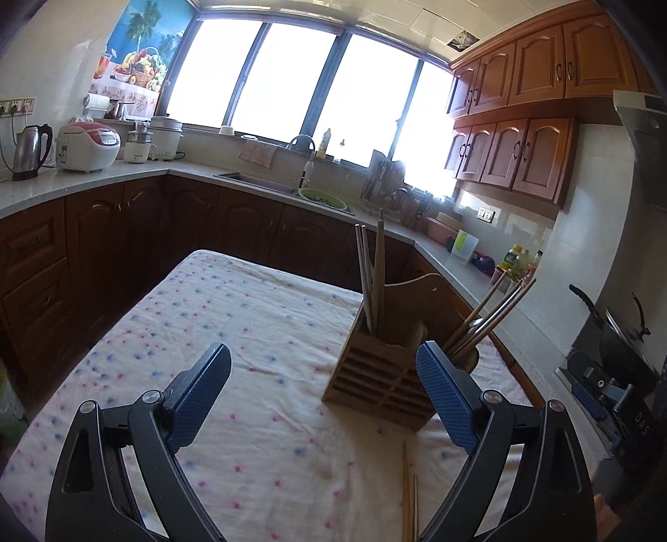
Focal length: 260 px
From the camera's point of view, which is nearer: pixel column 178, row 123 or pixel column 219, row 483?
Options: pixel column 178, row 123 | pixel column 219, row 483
pixel column 219, row 483
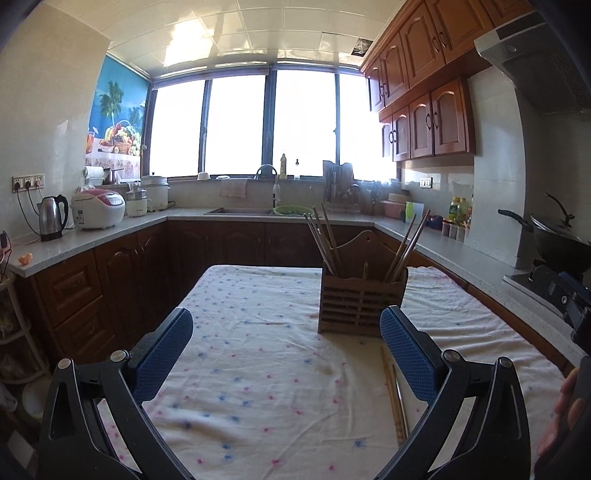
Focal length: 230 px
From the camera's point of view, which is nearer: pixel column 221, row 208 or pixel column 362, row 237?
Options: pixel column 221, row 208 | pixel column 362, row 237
pixel column 362, row 237
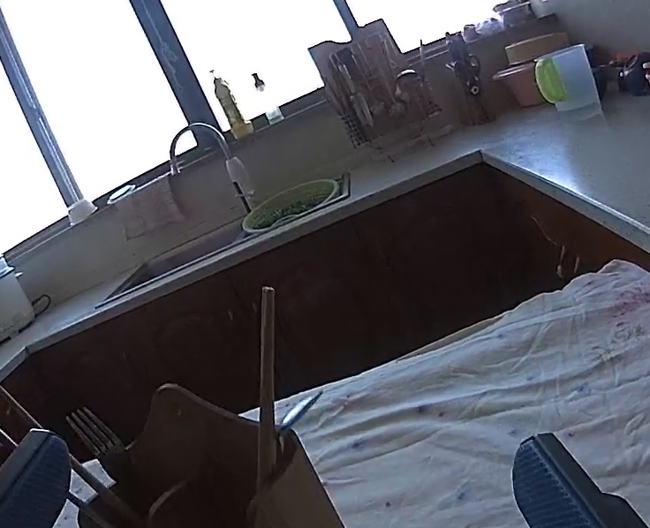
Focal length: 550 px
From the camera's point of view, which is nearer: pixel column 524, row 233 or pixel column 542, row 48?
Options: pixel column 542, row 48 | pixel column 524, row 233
pixel column 524, row 233
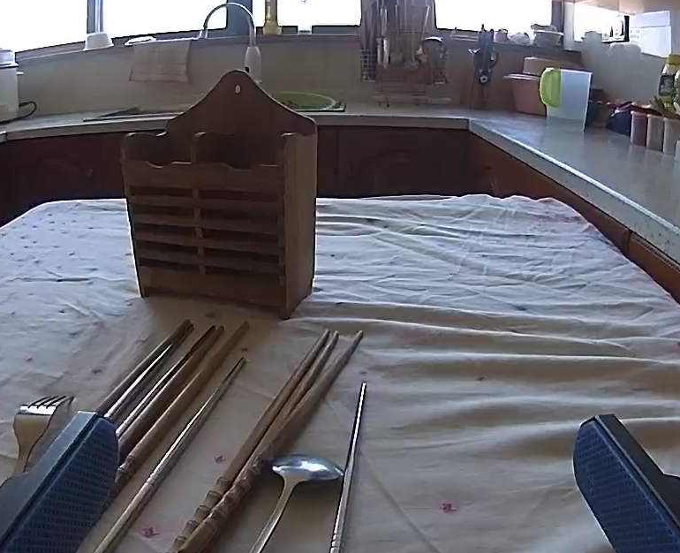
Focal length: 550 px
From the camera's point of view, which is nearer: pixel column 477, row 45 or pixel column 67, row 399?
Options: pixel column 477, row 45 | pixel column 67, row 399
pixel column 67, row 399
